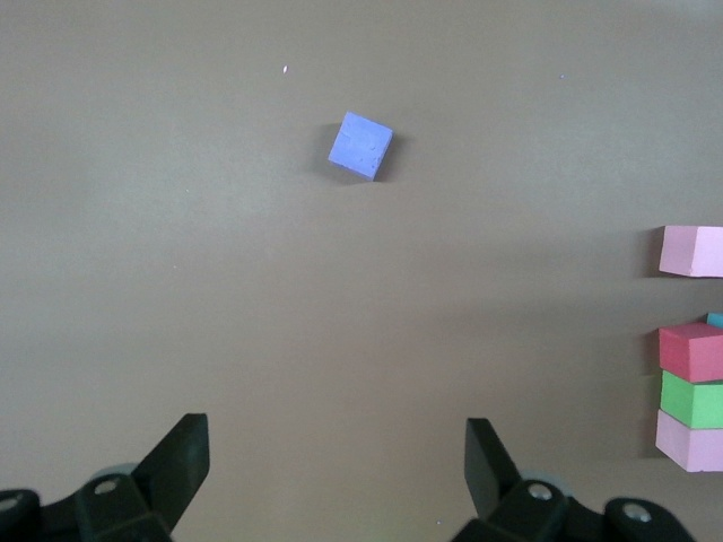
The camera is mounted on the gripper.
Question: A bar sliding in from the right side of the image would reach which one last, the pink cube at (691, 347) or the blue block at (359, 147)?
Answer: the blue block

Question: If the robot turns its camera a little to the left, does the pink cube at (691, 347) move toward the middle of the view?
Answer: no

Question: With the camera held level facing north, which way from centre lies the pink block at (694, 448), east or west?
Answer: east

Question: Is the list [the blue block at (359, 147), the pink block at (694, 448)] already sorted by image x from largest to smallest, with x growing rightward?
Answer: no

